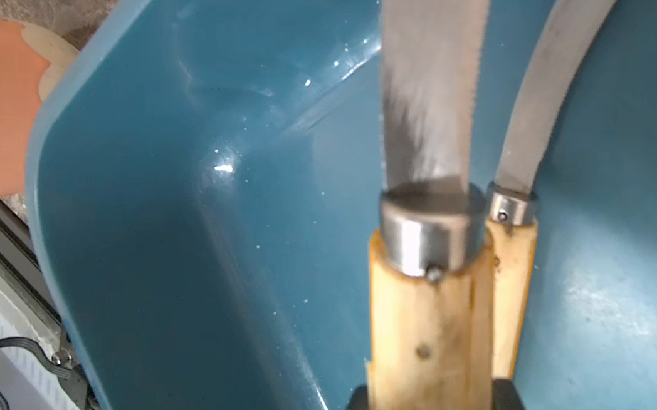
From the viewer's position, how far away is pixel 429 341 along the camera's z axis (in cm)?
6.7

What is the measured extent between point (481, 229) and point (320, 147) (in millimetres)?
124

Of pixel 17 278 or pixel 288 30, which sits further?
pixel 17 278

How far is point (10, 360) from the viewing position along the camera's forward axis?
402 mm

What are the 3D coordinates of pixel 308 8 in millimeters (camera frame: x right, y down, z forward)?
(-6, -58, 135)

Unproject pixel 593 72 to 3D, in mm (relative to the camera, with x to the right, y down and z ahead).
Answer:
(79, -37, 110)

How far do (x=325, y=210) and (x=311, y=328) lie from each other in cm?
5.9

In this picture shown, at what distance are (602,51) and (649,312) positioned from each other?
3.15 inches

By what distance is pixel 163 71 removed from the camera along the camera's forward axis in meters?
0.15

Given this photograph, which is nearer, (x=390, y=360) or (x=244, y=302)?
(x=390, y=360)

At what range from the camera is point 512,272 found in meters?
0.13

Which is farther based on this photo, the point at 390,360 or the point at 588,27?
the point at 588,27

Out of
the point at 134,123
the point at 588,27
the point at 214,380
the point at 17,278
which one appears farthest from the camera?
the point at 17,278

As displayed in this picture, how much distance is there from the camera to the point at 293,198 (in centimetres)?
19.8

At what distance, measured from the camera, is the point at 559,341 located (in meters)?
0.14

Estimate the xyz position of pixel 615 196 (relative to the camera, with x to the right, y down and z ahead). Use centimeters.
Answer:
(9.0, -0.2, 11.5)

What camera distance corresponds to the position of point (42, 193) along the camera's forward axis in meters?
0.18

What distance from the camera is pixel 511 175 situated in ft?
0.41

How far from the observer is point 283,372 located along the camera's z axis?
9.00 inches

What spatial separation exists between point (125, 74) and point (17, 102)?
0.13 m

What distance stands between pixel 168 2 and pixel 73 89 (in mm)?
49

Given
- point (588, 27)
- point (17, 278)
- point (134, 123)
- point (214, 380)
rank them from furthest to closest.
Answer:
point (17, 278) > point (214, 380) > point (134, 123) > point (588, 27)

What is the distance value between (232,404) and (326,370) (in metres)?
0.04
